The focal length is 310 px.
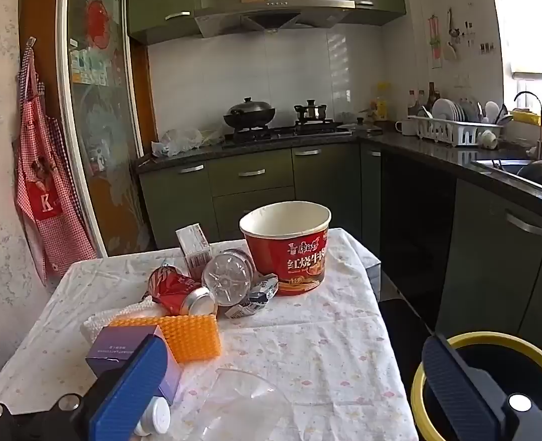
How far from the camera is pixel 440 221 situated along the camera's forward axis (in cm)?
98.0

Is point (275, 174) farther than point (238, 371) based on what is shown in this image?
Yes

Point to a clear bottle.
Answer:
[230, 277]

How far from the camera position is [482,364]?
347 millimetres

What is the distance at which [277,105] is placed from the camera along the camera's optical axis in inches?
81.12

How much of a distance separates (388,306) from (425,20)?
1761mm

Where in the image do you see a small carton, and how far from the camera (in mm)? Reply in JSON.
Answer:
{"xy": [195, 244], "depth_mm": 410}

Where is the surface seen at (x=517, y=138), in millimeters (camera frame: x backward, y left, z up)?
(-1016, -1079, 402)

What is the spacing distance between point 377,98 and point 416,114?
1.899 feet

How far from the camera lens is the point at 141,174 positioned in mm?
1617

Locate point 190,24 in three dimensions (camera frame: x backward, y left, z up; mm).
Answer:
(-1607, 518, 1232)

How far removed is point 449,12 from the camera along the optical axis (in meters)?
1.24

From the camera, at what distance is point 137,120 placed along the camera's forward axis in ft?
5.55

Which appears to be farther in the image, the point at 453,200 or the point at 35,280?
the point at 35,280

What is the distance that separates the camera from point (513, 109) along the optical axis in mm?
1048

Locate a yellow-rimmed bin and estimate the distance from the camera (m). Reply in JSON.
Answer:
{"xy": [498, 337], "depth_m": 0.338}

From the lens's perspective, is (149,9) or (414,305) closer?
(414,305)

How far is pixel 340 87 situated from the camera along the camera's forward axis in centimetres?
205.2

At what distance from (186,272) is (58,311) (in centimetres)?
27.7

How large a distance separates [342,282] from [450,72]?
1.62 meters

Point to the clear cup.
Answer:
(232, 415)
